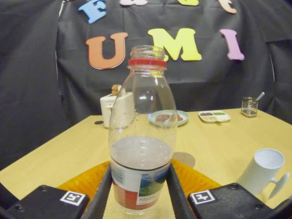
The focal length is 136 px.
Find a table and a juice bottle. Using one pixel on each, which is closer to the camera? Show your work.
Table: pixel (221, 142), depth ~ 36.5 cm
Juice bottle: pixel (140, 138), depth ~ 9.9 cm
Comparison: 9.9 < 36.5
Answer: juice bottle
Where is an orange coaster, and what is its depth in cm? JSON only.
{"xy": [80, 183], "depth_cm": 9.4}
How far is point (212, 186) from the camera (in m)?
0.08
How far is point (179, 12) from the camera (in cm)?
76.2
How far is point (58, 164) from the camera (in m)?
0.33
